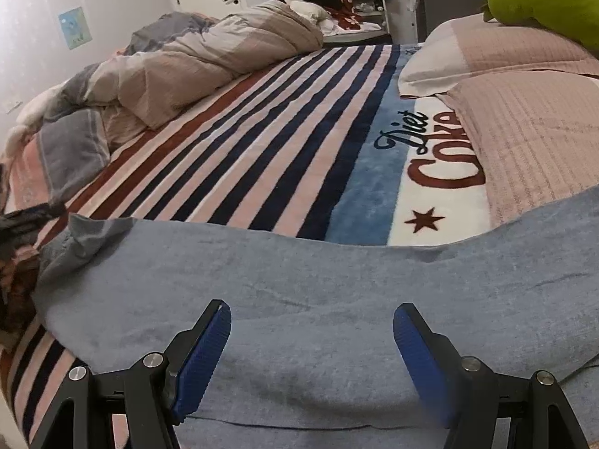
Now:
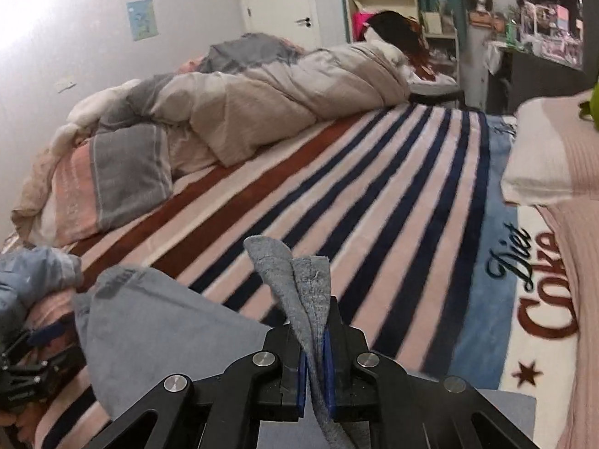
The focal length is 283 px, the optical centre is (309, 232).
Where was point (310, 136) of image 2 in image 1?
[226, 90]
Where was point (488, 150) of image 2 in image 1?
[394, 67]
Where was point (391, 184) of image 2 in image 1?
[291, 105]
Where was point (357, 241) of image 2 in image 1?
[252, 150]
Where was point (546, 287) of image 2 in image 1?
[443, 149]
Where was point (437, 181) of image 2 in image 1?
[335, 95]
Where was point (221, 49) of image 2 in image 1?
[141, 34]
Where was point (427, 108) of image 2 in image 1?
[341, 48]
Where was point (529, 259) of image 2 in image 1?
[424, 132]
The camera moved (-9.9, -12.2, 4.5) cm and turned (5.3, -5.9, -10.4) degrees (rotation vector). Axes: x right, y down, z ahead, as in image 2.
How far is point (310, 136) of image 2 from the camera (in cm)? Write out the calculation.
Same point in image 1: (226, 90)
Lens distortion: too large to triangulate
Estimated depth ≈ 78.1 cm
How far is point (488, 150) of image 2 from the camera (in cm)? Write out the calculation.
Same point in image 1: (394, 67)
Lens distortion: too large to triangulate
Estimated depth ≈ 61.1 cm
